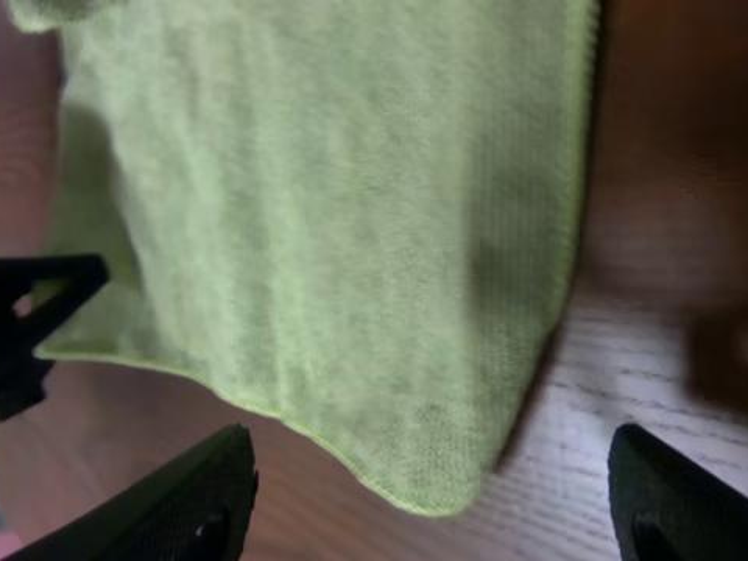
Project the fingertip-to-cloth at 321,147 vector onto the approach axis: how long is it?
About 9.1 cm.
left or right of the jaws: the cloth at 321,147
Left.
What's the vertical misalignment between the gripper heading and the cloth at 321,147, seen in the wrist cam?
4.2 cm up.
